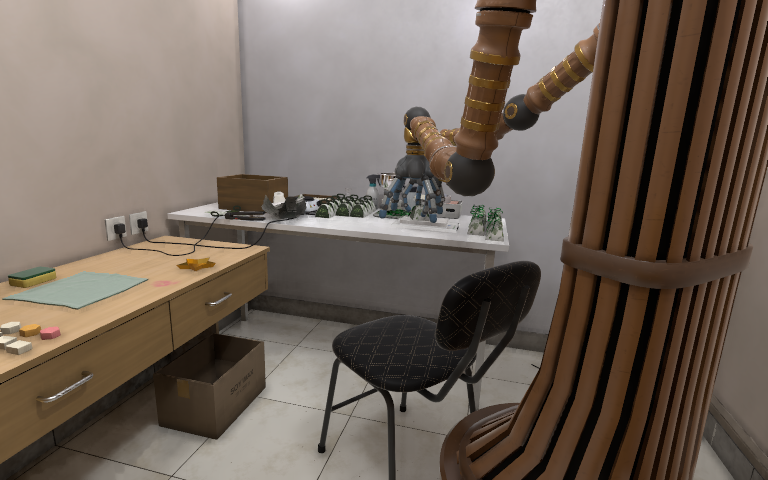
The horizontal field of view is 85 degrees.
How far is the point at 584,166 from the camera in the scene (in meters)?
0.721

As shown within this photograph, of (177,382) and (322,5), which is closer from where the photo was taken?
(177,382)

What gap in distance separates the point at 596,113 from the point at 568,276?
287 mm

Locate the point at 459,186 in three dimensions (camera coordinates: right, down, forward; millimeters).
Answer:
(163, -116, 898)

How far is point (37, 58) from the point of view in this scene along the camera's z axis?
127.9 centimetres

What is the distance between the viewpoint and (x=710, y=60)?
0.576 meters

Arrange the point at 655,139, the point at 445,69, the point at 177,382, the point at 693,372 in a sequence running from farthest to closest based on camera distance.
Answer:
the point at 445,69 → the point at 177,382 → the point at 693,372 → the point at 655,139

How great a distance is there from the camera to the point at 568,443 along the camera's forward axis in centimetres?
77.7

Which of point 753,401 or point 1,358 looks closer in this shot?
point 1,358

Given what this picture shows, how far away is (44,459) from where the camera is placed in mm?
1379

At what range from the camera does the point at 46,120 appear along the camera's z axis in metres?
1.322

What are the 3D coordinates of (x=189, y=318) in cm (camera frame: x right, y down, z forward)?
(-60.1, 24.3, 128.7)

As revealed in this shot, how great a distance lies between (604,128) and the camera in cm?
67.7

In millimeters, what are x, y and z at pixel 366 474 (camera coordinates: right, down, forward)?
(-58, 771, 1367)

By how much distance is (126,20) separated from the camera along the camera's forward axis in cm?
156.7

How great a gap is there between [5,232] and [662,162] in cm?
166.3

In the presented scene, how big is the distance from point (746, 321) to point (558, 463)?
1.148 m

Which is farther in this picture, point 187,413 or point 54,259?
point 187,413

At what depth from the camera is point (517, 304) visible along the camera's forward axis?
102.0cm

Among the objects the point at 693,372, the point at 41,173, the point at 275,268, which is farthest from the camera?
the point at 275,268

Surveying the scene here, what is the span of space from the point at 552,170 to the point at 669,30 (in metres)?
1.456

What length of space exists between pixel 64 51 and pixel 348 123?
1200 millimetres

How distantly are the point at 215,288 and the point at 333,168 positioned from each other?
1.077 metres
